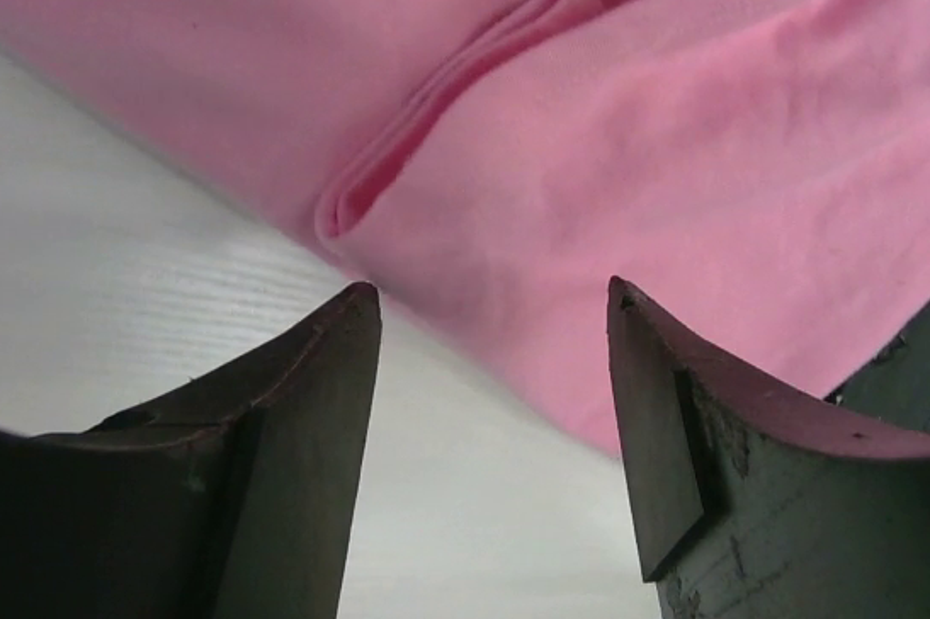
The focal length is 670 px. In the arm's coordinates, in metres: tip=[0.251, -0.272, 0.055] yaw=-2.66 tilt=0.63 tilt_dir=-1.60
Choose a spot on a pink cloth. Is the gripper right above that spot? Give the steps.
Pink cloth: at (514, 55)
Where the gripper would land: (460, 259)
Error right in the image ≈ 0.014 m
Error up in the image ≈ 0.051 m
Image right, in the arm's axes = (cos(yaw), sin(yaw)) = (cos(-2.66), sin(-2.66)) = (-0.886, -0.463)
Image up, in the arm's axes = (-sin(yaw), cos(yaw)) = (0.463, -0.886)
Move = error right × image right + error up × image up = 0.014 × (-0.886, -0.463) + 0.051 × (0.463, -0.886) = (0.011, -0.052) m
New position = tip + move = (0.251, -0.272) + (0.011, -0.052) = (0.262, -0.324) m
Distance to move = √(0.011² + (-0.052)²) = 0.053 m
Lined up (within 0.02 m)? 0.053 ≥ 0.02, so no
